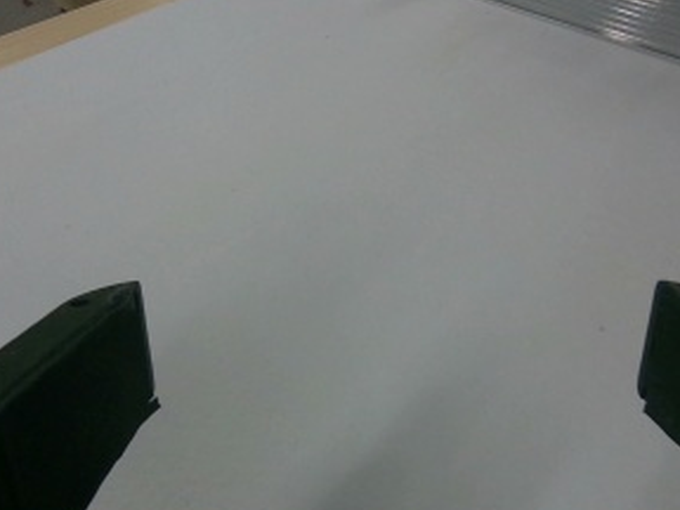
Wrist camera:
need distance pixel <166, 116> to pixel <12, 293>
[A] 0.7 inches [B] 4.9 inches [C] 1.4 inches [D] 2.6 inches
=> [B]
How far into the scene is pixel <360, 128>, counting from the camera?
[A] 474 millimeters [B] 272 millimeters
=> [B]
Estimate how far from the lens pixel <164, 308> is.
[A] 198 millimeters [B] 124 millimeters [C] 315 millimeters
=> [A]
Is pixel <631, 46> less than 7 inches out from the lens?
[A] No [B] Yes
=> [A]
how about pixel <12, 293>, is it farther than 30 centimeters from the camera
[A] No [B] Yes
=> [A]
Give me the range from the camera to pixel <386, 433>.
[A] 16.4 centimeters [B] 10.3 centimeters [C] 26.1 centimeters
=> [A]
